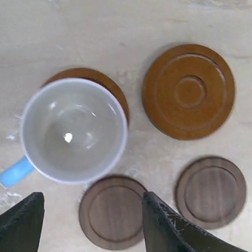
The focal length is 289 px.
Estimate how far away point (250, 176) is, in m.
0.357
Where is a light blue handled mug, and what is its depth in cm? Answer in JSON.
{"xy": [74, 129], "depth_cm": 32.8}
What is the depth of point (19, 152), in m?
0.331
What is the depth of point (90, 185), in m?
0.341
